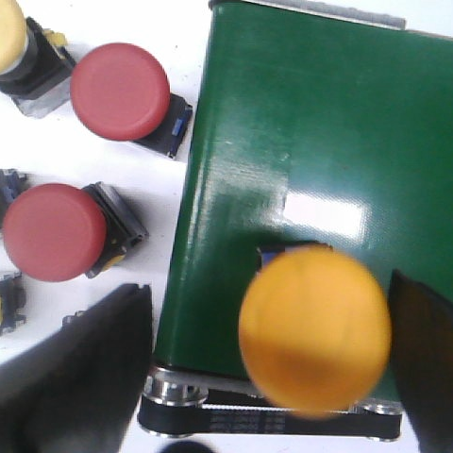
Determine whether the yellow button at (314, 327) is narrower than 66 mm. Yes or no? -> yes
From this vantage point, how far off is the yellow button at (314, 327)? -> 114 mm
